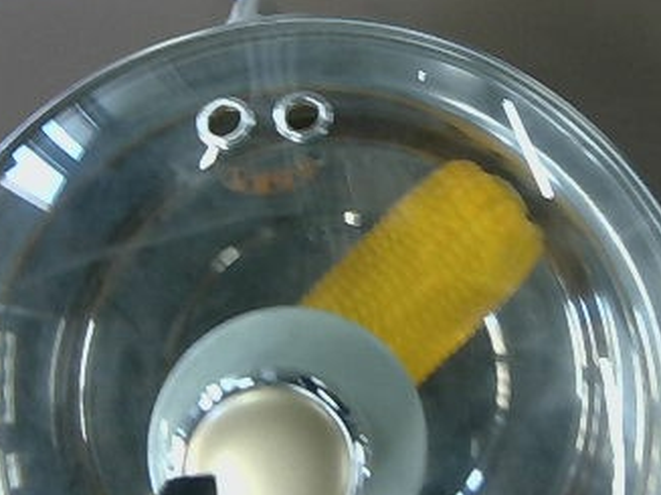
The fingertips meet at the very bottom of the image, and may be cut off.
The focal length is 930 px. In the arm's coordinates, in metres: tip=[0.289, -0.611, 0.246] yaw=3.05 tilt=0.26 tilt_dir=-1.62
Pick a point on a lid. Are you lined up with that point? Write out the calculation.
Lid: at (500, 405)
Where the gripper would land: (468, 385)
Offset right in the image ≈ 0.012 m
Offset up in the image ≈ -0.008 m
Image right, in the arm's axes = (cos(yaw), sin(yaw)) = (cos(3.05), sin(3.05)) = (-0.996, 0.091)
Image up, in the arm's axes = (-sin(yaw), cos(yaw)) = (-0.091, -0.996)
Move = offset right × image right + offset up × image up = 0.012 × (-0.996, 0.091) + (-0.008) × (-0.091, -0.996) = (-0.011, 0.009) m
Goal = tip + move = (0.289, -0.611) + (-0.011, 0.009) = (0.278, -0.602) m
Length of the move = √((-0.011)² + 0.009²) = 0.014 m
Lined up (within 0.02 m)? 0.014 < 0.02, so yes
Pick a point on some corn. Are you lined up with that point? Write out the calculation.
Corn: at (455, 245)
Where the gripper would land: (468, 385)
Offset right in the image ≈ -0.005 m
Offset up in the image ≈ 0.050 m
Image right, in the arm's axes = (cos(yaw), sin(yaw)) = (cos(3.05), sin(3.05)) = (-0.996, 0.091)
Image up, in the arm's axes = (-sin(yaw), cos(yaw)) = (-0.091, -0.996)
Move = offset right × image right + offset up × image up = -0.005 × (-0.996, 0.091) + 0.050 × (-0.091, -0.996) = (0.000, -0.050) m
Goal = tip + move = (0.289, -0.611) + (0.000, -0.050) = (0.289, -0.661) m
Length of the move = √(0.000² + (-0.050)²) = 0.050 m
Lined up (within 0.02 m)? 0.050 ≥ 0.02, so no
